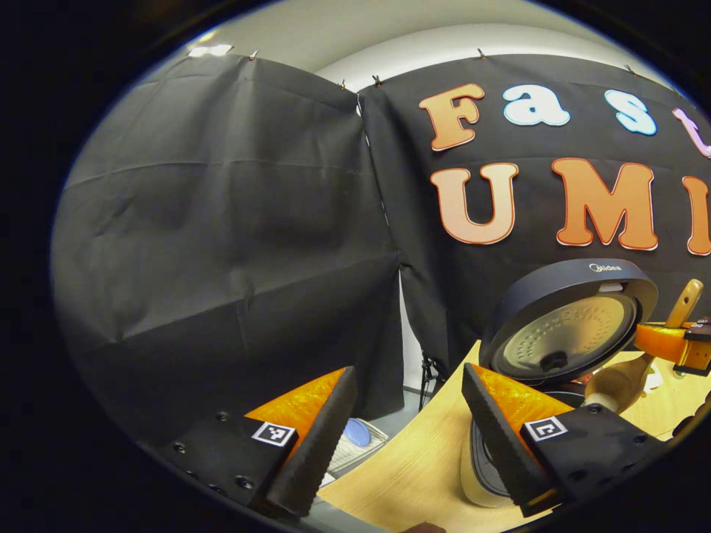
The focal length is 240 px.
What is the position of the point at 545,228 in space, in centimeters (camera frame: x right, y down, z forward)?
(57.4, -14.0, 54.3)

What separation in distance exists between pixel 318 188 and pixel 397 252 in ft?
1.61

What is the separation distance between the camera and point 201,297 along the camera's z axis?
0.46 metres

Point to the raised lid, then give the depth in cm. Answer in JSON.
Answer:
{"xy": [568, 323], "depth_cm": 18.6}

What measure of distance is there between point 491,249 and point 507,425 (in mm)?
799

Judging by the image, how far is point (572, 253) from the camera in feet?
1.59

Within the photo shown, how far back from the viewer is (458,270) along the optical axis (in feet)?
2.87

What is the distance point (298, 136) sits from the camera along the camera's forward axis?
2.242 feet

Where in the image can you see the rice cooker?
[484, 465]

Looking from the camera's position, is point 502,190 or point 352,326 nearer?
point 502,190

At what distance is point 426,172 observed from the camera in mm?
868

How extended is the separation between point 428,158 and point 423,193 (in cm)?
17.7

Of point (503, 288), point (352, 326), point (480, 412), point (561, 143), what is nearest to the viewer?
point (480, 412)

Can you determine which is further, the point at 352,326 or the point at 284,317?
the point at 352,326

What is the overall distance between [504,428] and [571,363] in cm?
31.1

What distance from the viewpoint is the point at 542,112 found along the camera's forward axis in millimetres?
427

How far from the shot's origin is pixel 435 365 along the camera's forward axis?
1164 millimetres

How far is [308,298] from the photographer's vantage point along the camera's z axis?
2.252 feet

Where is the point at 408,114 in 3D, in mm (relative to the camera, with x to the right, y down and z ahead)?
(195, -777, 833)
